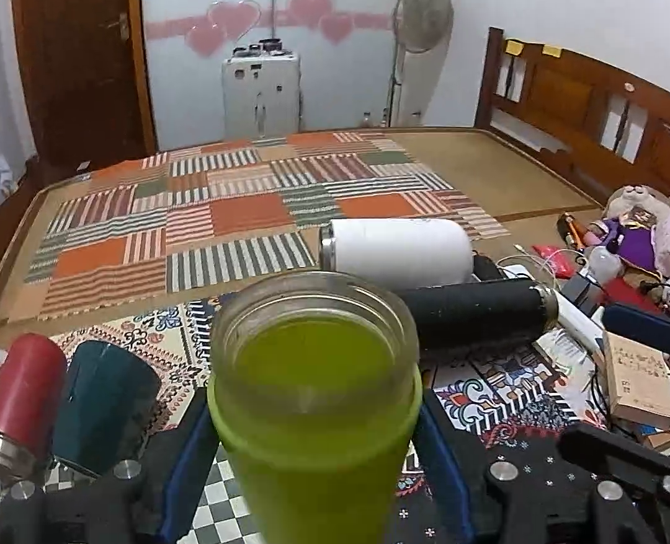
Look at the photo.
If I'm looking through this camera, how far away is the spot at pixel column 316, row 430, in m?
0.084 m
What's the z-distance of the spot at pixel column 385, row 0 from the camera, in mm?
1854 mm
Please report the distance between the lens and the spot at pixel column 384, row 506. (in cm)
11.4 cm
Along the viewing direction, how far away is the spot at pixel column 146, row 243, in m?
0.779 m
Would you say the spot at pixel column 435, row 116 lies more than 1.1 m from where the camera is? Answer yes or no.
yes
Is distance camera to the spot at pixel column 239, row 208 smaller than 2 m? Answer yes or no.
yes
